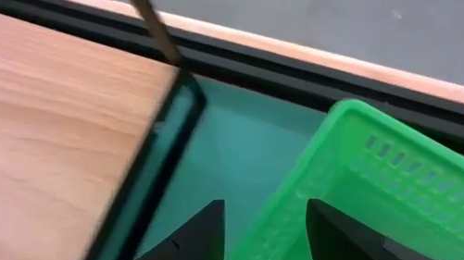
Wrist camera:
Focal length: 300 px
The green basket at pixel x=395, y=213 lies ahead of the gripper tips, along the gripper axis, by 4.7 centimetres.
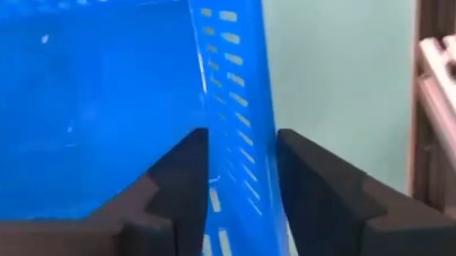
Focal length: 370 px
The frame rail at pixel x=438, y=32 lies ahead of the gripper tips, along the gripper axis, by 7.9 centimetres.
